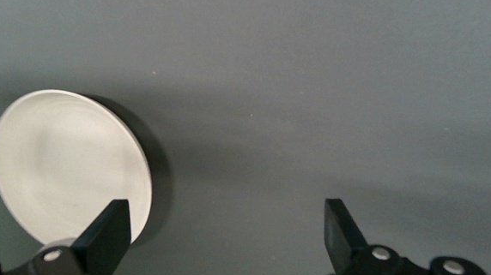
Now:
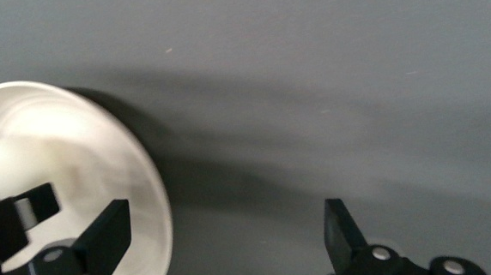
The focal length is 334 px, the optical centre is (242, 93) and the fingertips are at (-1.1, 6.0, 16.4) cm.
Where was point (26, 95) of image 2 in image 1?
[56, 98]
